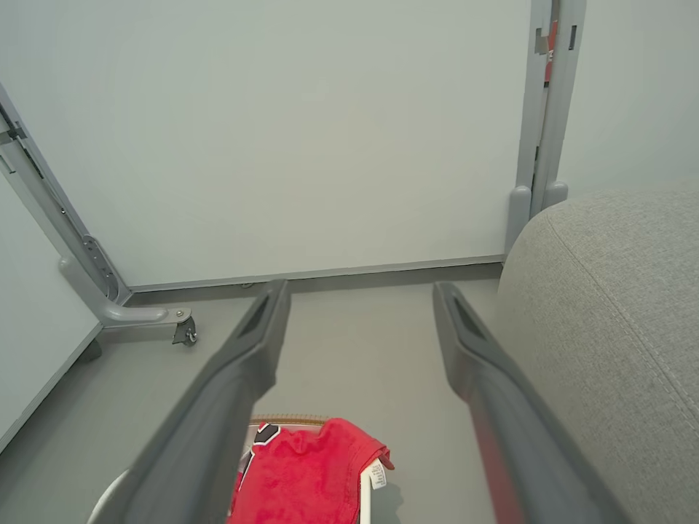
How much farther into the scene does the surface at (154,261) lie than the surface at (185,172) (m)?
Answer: 0.137
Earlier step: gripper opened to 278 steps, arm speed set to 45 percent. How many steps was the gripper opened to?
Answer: The gripper was opened to 278 steps.
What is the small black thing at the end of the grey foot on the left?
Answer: Caster
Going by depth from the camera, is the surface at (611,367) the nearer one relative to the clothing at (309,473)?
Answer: Yes.
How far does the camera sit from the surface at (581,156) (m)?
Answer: 0.658
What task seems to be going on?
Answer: Handling laundry, it seems
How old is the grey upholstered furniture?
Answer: Can't tell from the photo
